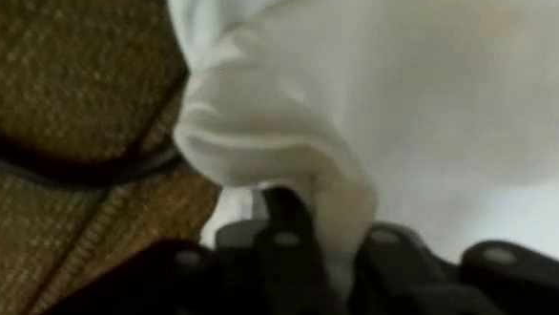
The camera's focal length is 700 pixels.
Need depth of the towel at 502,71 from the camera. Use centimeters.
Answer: 19.2 centimeters, roughly.
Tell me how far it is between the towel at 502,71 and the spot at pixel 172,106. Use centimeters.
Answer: I get 8.6 centimeters.
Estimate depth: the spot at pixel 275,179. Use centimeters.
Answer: It's 15.4 centimeters away.
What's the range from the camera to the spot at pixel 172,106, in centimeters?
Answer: It's 19.0 centimeters away.
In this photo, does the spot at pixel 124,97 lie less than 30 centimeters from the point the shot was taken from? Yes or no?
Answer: Yes.
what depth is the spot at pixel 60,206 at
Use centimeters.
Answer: About 19.5 centimeters.
